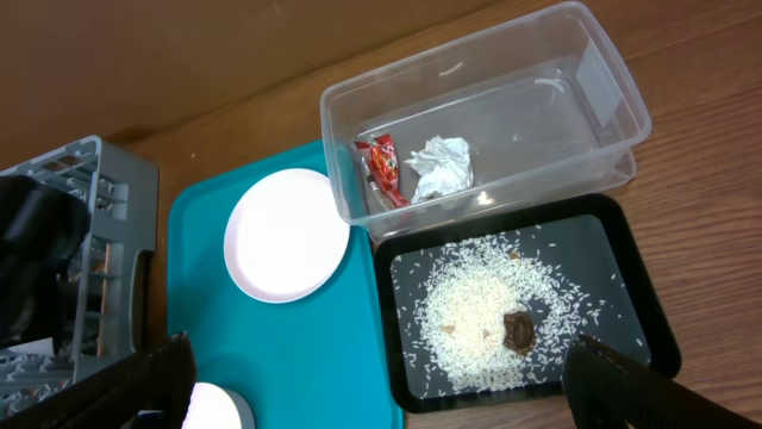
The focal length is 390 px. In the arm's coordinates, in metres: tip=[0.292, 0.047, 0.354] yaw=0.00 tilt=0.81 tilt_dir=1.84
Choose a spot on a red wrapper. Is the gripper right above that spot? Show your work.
Red wrapper: pixel (379, 154)
Going straight down, the gripper lands at: (465, 352)
Error right in the picture ≈ -0.095 m
Error up in the picture ≈ 0.247 m
Picture right, in the arm's axes = (cos(yaw), sin(yaw)) = (cos(0.00), sin(0.00)) = (1.000, 0.000)
Picture up, in the arm's axes = (-sin(yaw), cos(yaw)) = (0.000, 1.000)
Move = error right * picture right + error up * picture up = -0.095 * (1.000, 0.000) + 0.247 * (0.000, 1.000) = (-0.095, 0.247) m
Goal = tip + move = (0.292, 0.047) + (-0.095, 0.247) = (0.197, 0.294) m
Length of the move = sqrt((-0.095)^2 + 0.247^2) = 0.265 m
Lined up (within 0.02 m)? 0.265 >= 0.02, so no
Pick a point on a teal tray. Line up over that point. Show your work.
Teal tray: pixel (294, 353)
Going straight down, the gripper lands at: (465, 352)
Error right in the picture ≈ -0.208 m
Error up in the picture ≈ -0.003 m
Picture right, in the arm's axes = (cos(yaw), sin(yaw)) = (cos(0.00), sin(0.00)) = (1.000, 0.000)
Picture up, in the arm's axes = (-sin(yaw), cos(yaw)) = (0.000, 1.000)
Move = error right * picture right + error up * picture up = -0.208 * (1.000, 0.000) + (-0.003) * (0.000, 1.000) = (-0.208, -0.003) m
Goal = tip + move = (0.292, 0.047) + (-0.208, -0.003) = (0.084, 0.044) m
Length of the move = sqrt((-0.208)^2 + (-0.003)^2) = 0.208 m
Lined up before moving (within 0.02 m)? 0.208 >= 0.02, so no
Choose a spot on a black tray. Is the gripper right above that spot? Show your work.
Black tray: pixel (584, 222)
Going straight down, the gripper lands at: (465, 352)
Error right in the picture ≈ 0.140 m
Error up in the picture ≈ 0.138 m
Picture right, in the arm's axes = (cos(yaw), sin(yaw)) = (cos(0.00), sin(0.00)) = (1.000, 0.000)
Picture up, in the arm's axes = (-sin(yaw), cos(yaw)) = (0.000, 1.000)
Move = error right * picture right + error up * picture up = 0.140 * (1.000, 0.000) + 0.138 * (0.000, 1.000) = (0.140, 0.138) m
Goal = tip + move = (0.292, 0.047) + (0.140, 0.138) = (0.432, 0.185) m
Length of the move = sqrt(0.140^2 + 0.138^2) = 0.197 m
Lined up (within 0.02 m)? 0.197 >= 0.02, so no
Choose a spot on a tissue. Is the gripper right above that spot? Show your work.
Tissue: pixel (441, 162)
Going straight down, the gripper lands at: (465, 352)
Error right in the picture ≈ -0.012 m
Error up in the picture ≈ 0.210 m
Picture right, in the arm's axes = (cos(yaw), sin(yaw)) = (cos(0.00), sin(0.00)) = (1.000, 0.000)
Picture up, in the arm's axes = (-sin(yaw), cos(yaw)) = (0.000, 1.000)
Move = error right * picture right + error up * picture up = -0.012 * (1.000, 0.000) + 0.210 * (0.000, 1.000) = (-0.012, 0.210) m
Goal = tip + move = (0.292, 0.047) + (-0.012, 0.210) = (0.280, 0.257) m
Length of the move = sqrt((-0.012)^2 + 0.210^2) = 0.210 m
Lined up (within 0.02 m)? 0.210 >= 0.02, so no
